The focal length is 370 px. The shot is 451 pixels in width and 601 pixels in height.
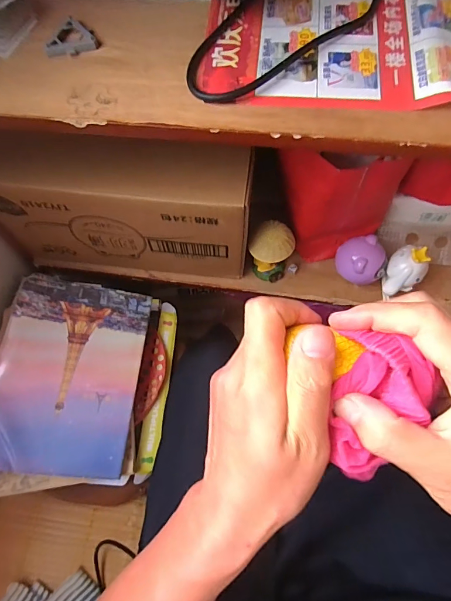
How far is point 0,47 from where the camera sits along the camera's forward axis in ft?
1.15

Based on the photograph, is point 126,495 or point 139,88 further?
point 126,495

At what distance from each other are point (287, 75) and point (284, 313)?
0.23 meters

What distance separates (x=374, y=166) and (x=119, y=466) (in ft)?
1.54

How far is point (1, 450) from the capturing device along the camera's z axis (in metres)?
0.44

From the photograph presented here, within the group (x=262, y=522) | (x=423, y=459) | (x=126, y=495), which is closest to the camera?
(x=423, y=459)

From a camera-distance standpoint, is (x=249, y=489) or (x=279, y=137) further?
(x=279, y=137)

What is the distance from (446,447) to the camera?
0.18m

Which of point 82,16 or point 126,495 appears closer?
point 82,16

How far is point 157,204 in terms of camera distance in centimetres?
42.6

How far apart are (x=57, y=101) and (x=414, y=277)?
0.48m

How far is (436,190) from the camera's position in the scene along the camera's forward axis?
0.49 metres

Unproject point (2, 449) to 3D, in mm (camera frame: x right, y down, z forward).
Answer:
(-268, 179, 442)

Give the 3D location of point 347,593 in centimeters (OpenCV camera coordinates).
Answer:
(13.0, 31.3, 39.3)

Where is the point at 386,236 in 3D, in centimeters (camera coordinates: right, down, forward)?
(25.4, -10.1, 57.9)

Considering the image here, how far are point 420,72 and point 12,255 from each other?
571mm

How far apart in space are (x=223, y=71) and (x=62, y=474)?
477mm

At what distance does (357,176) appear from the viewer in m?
0.40

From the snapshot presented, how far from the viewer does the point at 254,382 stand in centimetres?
20.1

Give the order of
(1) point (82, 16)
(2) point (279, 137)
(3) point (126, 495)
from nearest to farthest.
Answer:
(2) point (279, 137) < (1) point (82, 16) < (3) point (126, 495)

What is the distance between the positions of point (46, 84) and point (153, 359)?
377mm

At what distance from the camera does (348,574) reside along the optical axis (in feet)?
1.32

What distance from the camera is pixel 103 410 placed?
48.9 centimetres
